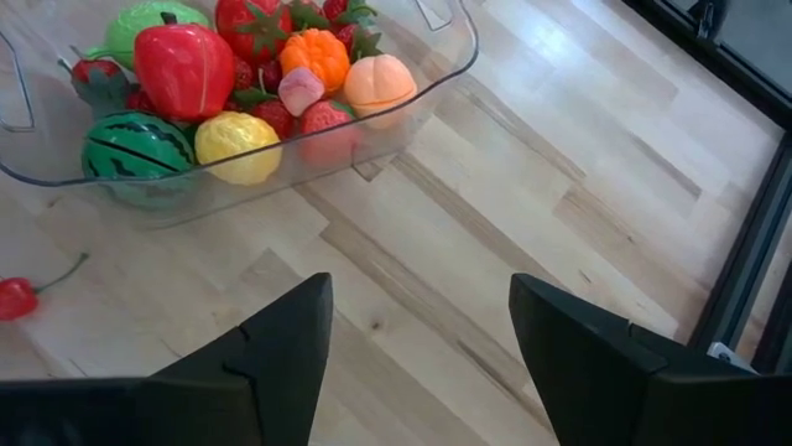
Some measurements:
- Which is in closer range of the fingertips, the tupperware at (418, 43) or the yellow fruit at (235, 134)? Reply in plain English.
- It's the yellow fruit.
- Can you confirm the strawberry at (270, 110) lies to the right of the end effector?
- No
- From the camera, how far is the strawberry at (270, 110)? No need to be exact. Reply in plain English.
- It's 285 mm away.
- As viewed from the wrist camera, by how much is the strawberry at (270, 110) above or below the gripper's line? No need to be exact. Reply in plain English.
- Approximately 30 mm up.
